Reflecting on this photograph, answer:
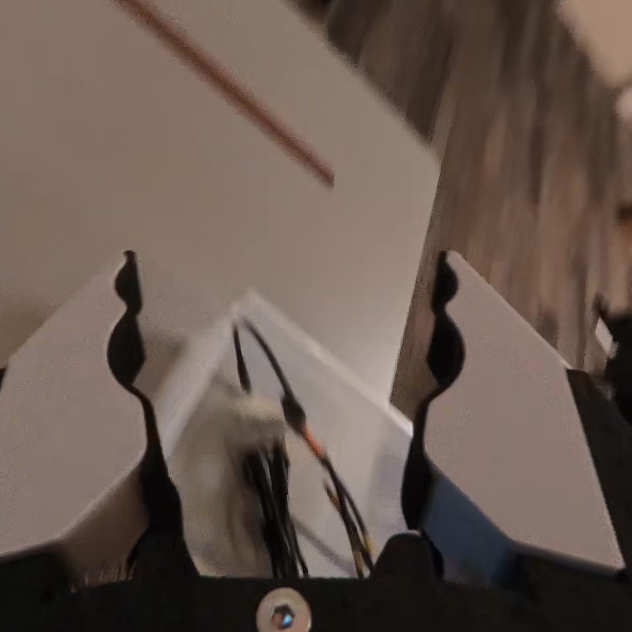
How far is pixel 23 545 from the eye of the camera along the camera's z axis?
0.198 feet

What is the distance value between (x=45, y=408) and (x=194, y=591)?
0.145ft

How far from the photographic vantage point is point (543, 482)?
2.83 inches

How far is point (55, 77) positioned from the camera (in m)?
0.343

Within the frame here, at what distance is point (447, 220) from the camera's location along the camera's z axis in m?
1.954

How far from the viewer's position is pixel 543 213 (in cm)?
255.0

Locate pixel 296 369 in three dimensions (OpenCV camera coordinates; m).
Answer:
(-0.020, 0.048, 0.442)

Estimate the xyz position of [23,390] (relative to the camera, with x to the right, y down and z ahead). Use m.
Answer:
(-0.052, 0.013, 0.082)

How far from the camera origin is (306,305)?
46.5 cm

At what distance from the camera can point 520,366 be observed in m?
0.092

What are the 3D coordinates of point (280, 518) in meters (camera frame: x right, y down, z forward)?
(-0.029, 0.155, 0.372)

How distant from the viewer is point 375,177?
1.871 feet

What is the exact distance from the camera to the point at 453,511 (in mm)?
70
